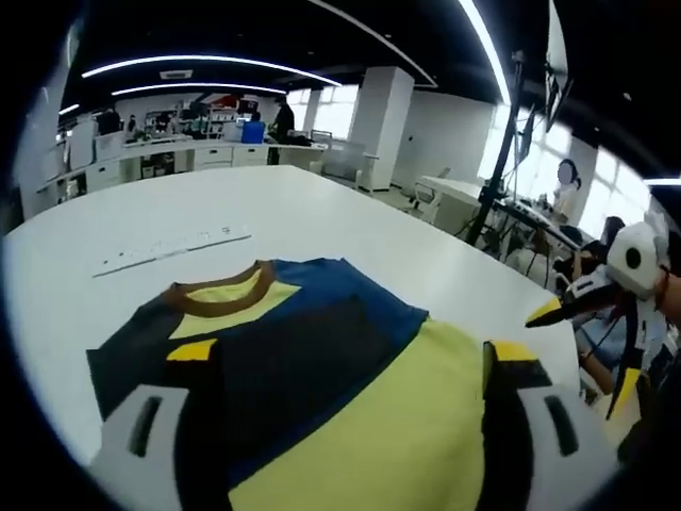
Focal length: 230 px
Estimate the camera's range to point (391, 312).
About 9.6 inches.
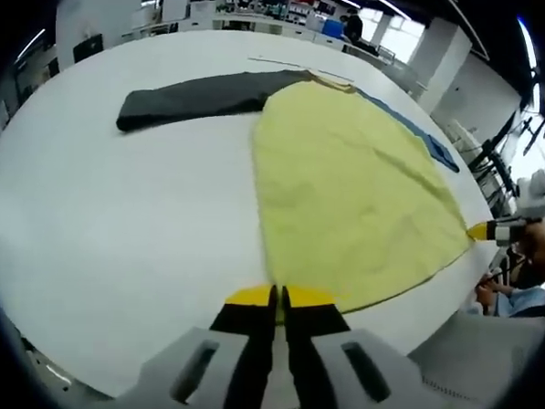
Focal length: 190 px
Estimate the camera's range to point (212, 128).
About 7.6 inches.
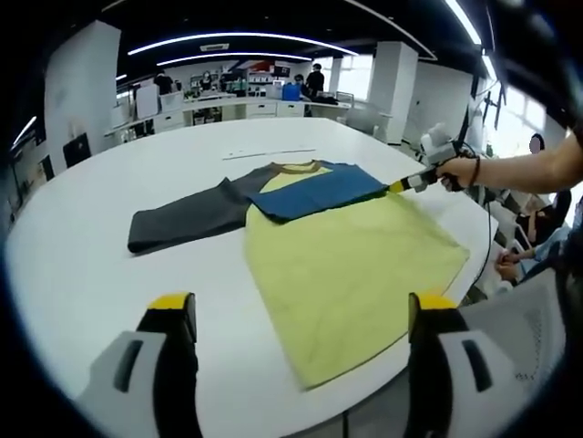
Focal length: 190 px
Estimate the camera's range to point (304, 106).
About 96.3 inches.
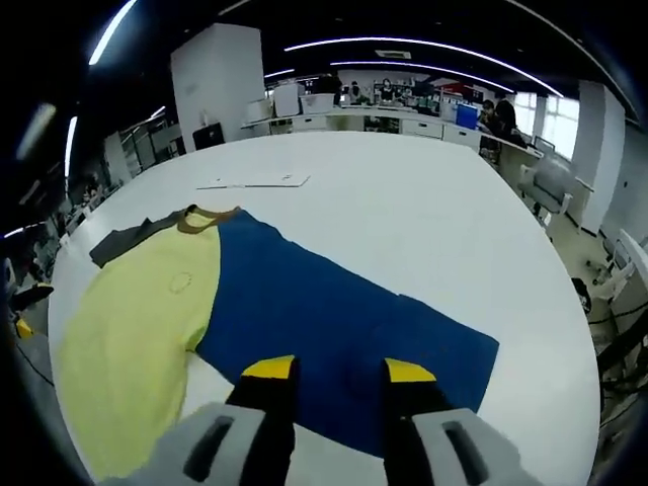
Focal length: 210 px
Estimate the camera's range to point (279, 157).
About 20.9 inches.
